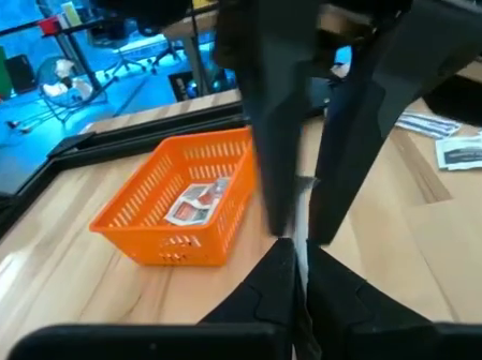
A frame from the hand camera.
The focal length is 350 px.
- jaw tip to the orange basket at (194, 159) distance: 313 mm
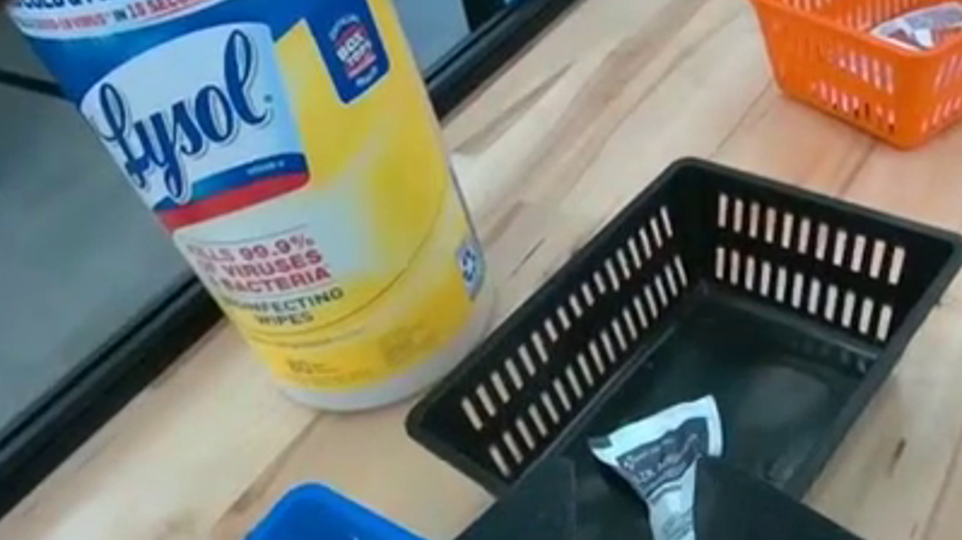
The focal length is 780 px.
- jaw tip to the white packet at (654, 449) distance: 170 mm
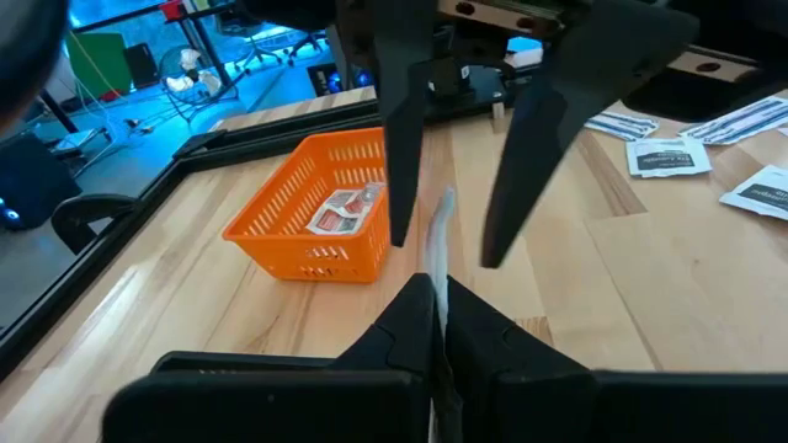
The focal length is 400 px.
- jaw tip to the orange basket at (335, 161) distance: 311 mm
